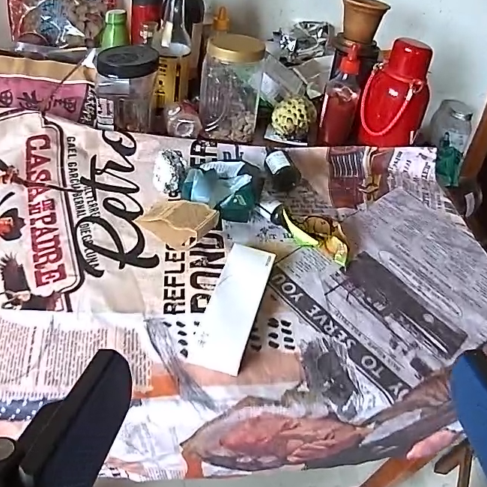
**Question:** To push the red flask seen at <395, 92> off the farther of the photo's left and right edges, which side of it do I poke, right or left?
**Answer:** right

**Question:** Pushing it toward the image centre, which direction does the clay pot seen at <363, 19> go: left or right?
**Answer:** left

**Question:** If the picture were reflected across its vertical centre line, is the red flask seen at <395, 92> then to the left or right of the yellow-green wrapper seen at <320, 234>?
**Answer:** left

